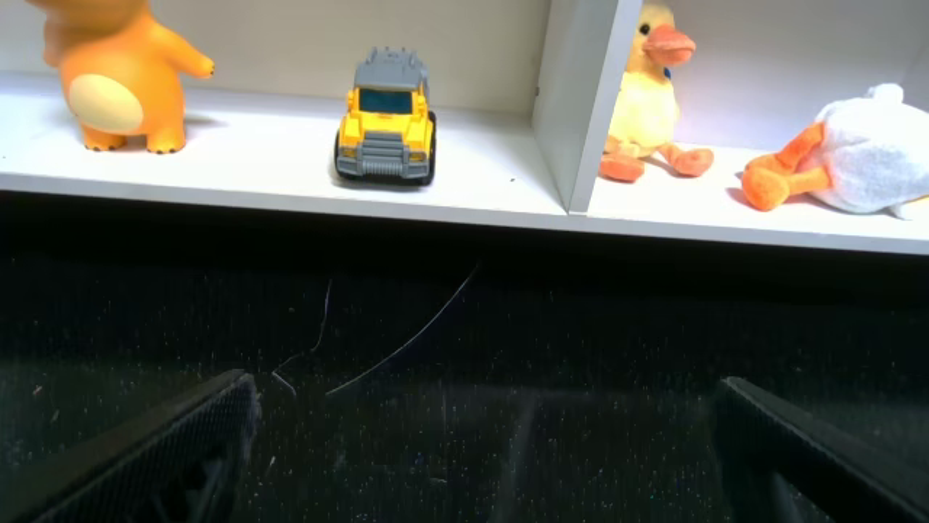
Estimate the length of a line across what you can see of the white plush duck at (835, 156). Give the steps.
True span ≈ 7.7 cm
Edges: (835, 102), (835, 208)
Apparent span = 208 - 102 = 106 px
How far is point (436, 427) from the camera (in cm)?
27.3
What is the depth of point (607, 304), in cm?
38.4
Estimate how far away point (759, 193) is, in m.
0.339
